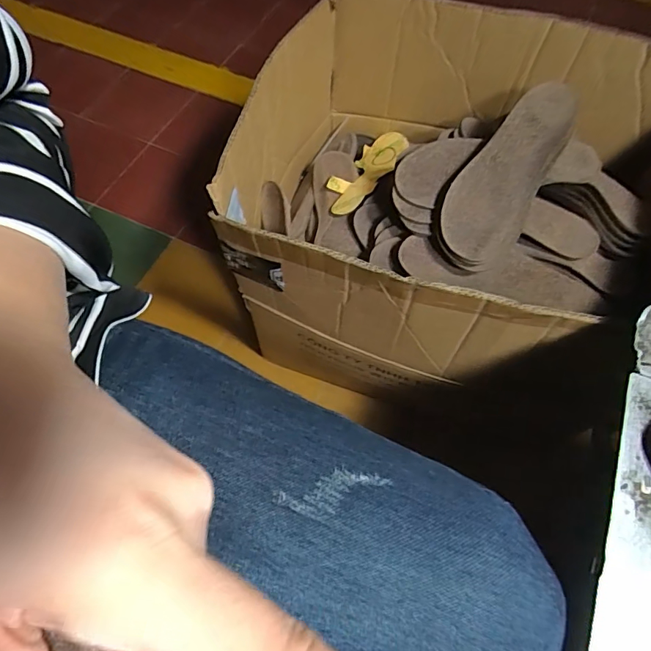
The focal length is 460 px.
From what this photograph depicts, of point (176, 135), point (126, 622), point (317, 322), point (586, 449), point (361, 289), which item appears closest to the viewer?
point (126, 622)

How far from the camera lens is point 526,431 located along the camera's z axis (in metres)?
0.709

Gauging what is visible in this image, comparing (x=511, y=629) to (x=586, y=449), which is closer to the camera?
(x=511, y=629)

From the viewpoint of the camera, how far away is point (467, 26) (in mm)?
594

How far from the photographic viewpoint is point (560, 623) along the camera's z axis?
26.0 cm

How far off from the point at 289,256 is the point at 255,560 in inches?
10.38

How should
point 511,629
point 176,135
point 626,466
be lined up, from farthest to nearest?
point 176,135
point 626,466
point 511,629

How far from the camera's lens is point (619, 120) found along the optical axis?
0.634m

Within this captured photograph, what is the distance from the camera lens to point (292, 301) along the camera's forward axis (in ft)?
1.738

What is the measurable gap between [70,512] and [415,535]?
0.680 feet

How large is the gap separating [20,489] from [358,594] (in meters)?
0.207

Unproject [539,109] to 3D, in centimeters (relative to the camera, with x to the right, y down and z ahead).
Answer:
(25.5, -25.8, 55.0)

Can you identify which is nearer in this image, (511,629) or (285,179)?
(511,629)

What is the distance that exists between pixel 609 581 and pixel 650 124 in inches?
24.15

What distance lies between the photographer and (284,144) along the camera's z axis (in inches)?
26.10

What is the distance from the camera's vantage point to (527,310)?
384mm

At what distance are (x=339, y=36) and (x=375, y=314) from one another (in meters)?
0.440

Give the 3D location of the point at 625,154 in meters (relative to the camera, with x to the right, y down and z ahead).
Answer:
(0.441, -0.251, 0.677)

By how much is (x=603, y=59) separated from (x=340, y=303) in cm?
47.0

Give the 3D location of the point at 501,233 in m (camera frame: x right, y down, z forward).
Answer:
(0.199, -0.104, 0.522)

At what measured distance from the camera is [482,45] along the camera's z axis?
0.612 metres

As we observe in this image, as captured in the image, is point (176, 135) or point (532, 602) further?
point (176, 135)

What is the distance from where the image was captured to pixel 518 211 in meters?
0.530
